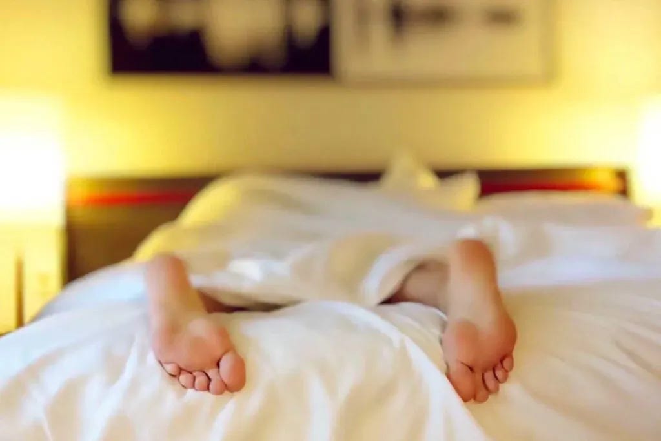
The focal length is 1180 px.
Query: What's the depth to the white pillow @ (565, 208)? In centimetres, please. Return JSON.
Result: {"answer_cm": 364.6}
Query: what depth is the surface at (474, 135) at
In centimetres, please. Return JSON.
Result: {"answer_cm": 411.2}
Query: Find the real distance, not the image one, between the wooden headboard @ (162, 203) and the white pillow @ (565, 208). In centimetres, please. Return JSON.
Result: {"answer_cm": 127.5}
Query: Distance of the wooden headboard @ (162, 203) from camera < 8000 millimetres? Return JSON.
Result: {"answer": true}
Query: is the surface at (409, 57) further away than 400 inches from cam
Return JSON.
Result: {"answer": false}
